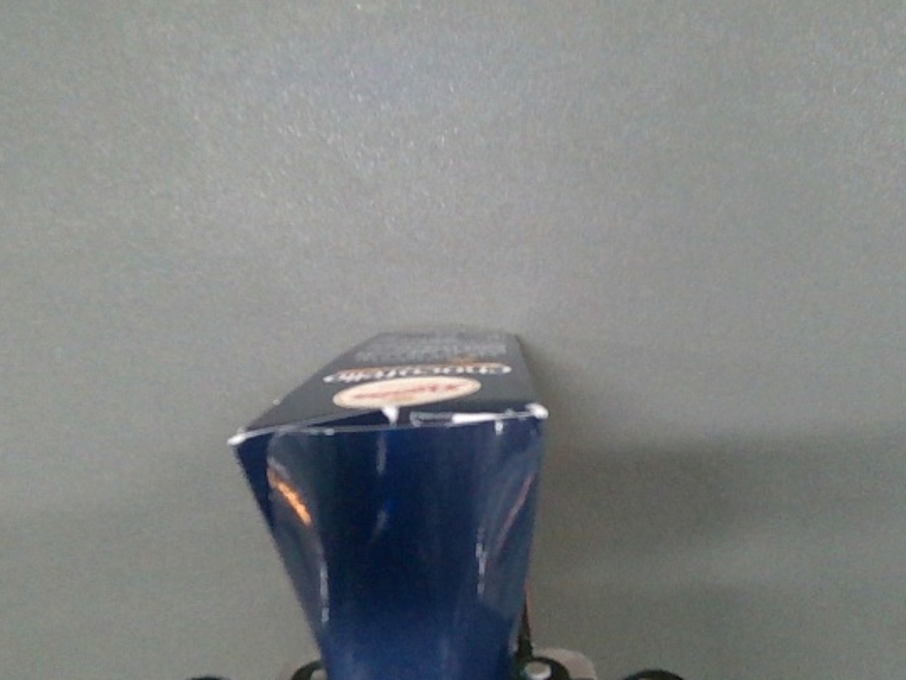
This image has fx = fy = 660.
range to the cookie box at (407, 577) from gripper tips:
3 inches
